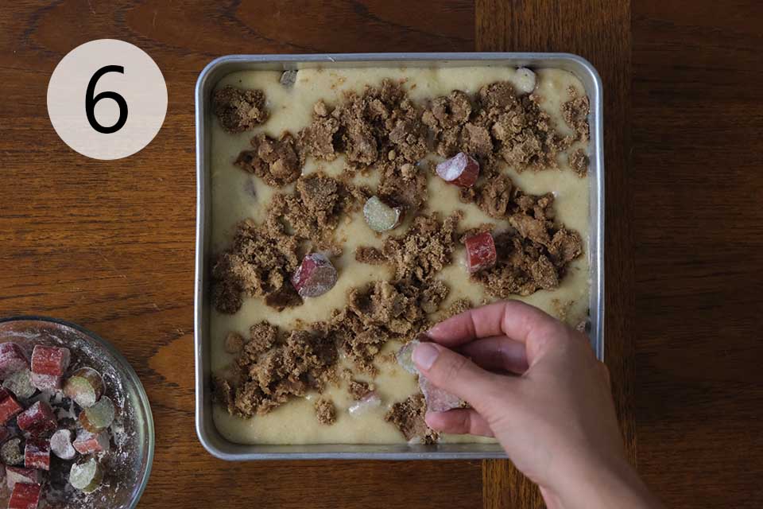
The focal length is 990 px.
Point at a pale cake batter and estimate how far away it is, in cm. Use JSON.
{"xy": [355, 232], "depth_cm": 57.6}
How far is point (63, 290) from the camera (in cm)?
60.0
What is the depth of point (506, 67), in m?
0.578
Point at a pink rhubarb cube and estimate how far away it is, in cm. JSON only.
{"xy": [48, 367], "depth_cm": 57.2}
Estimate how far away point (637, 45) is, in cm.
60.5
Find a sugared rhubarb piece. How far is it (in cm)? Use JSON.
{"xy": [314, 276], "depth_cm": 56.2}
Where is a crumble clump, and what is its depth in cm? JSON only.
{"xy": [495, 129], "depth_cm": 57.3}
